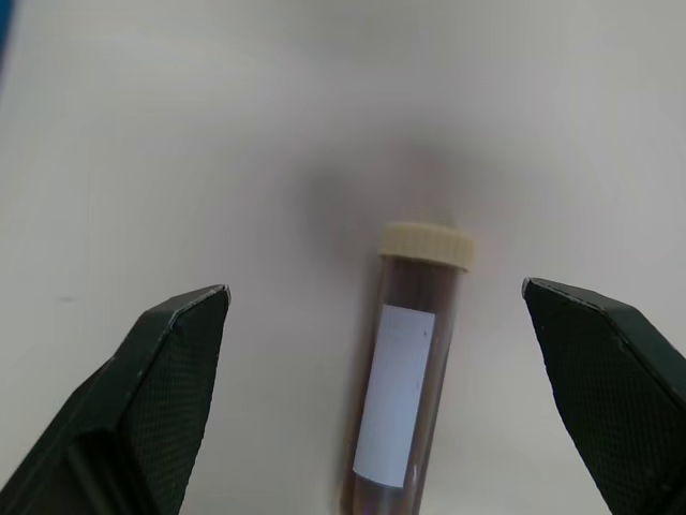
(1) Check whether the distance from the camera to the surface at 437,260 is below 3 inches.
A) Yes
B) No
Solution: B) No
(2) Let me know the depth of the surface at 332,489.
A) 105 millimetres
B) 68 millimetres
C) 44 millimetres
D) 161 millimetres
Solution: D) 161 millimetres
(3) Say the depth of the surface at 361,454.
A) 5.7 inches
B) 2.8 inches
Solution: A) 5.7 inches
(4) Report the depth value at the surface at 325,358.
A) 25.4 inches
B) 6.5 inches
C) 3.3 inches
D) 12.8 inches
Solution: B) 6.5 inches
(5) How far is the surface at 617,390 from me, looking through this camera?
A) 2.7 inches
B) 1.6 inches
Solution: A) 2.7 inches
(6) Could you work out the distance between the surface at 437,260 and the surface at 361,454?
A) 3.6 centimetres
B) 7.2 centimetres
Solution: B) 7.2 centimetres
